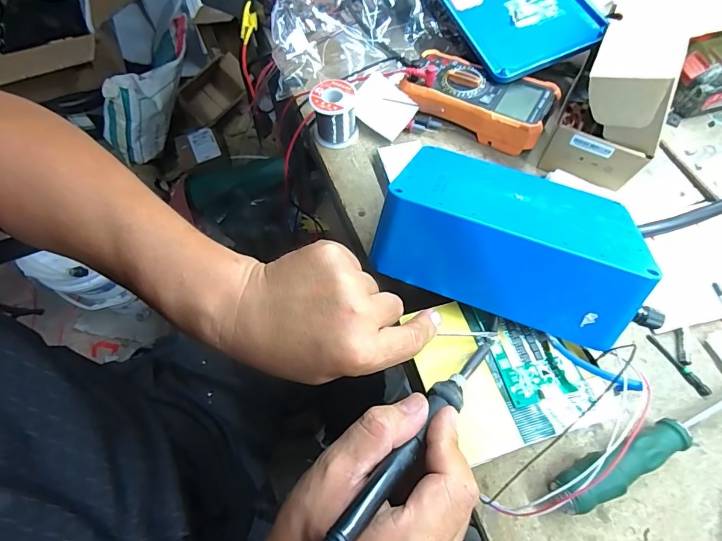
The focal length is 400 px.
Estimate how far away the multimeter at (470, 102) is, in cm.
48.0
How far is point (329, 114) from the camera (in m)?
0.451
